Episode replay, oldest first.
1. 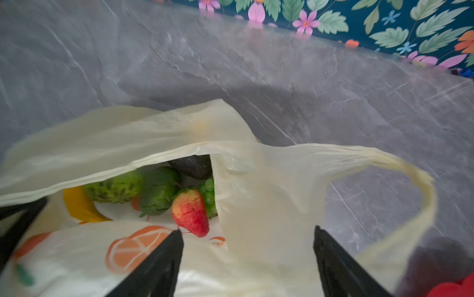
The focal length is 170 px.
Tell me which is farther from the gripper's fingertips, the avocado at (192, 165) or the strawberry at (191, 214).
The avocado.

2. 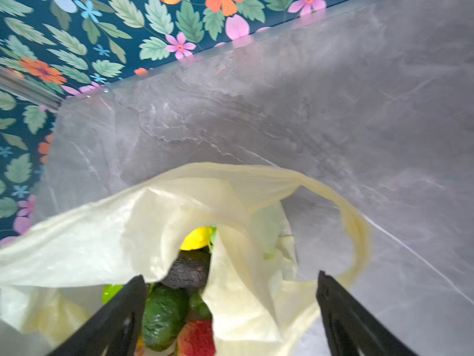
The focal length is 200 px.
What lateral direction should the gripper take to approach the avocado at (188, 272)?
Left.

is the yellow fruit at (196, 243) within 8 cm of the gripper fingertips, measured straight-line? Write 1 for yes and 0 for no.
0

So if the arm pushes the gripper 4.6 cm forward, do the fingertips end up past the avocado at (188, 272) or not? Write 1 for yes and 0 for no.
0

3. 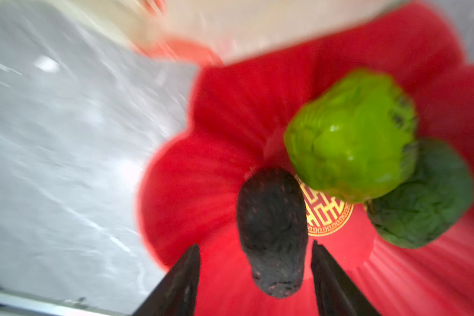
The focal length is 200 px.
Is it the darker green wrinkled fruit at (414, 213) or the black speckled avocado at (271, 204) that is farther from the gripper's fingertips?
The darker green wrinkled fruit.

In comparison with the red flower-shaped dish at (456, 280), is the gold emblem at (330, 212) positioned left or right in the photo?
Left.

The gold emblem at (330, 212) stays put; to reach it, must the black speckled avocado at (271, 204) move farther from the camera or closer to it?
Farther.

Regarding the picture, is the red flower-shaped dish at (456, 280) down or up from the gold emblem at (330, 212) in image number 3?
Down.

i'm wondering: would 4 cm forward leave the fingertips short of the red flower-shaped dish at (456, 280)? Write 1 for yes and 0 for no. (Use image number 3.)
0

